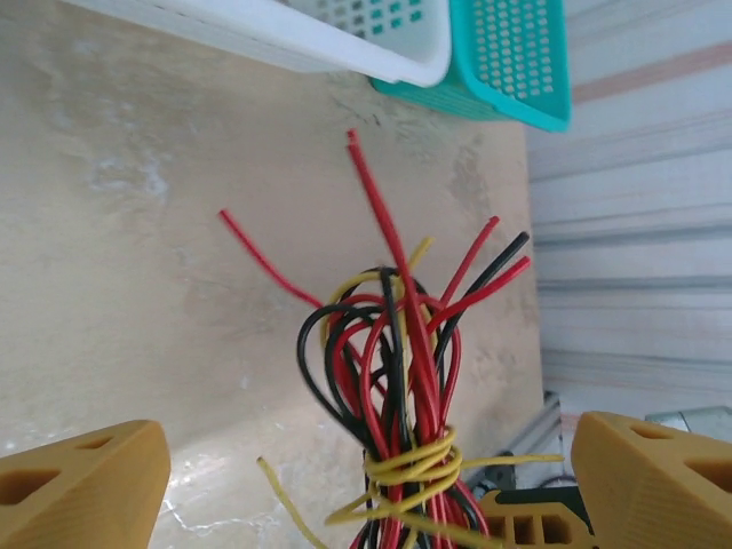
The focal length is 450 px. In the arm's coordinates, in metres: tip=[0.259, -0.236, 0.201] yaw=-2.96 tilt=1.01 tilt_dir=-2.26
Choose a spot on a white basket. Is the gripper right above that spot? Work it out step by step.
White basket: at (265, 28)
Where the gripper would land: (63, 371)
Gap right in the image ≈ 0.027 m
Gap up in the image ≈ 0.143 m
Image right, in the arm's axes = (cos(yaw), sin(yaw)) = (cos(-2.96), sin(-2.96)) = (-0.984, -0.181)
Image up, in the arm's axes = (-sin(yaw), cos(yaw)) = (0.181, -0.984)
Move = gap right × image right + gap up × image up = 0.027 × (-0.984, -0.181) + 0.143 × (0.181, -0.984) = (-0.001, -0.146) m
Goal = tip + move = (0.259, -0.236) + (-0.001, -0.146) = (0.258, -0.382) m
Length of the move = √((-0.001)² + (-0.146)²) = 0.146 m
Lined up (within 0.02 m)? 0.146 ≥ 0.02, so no
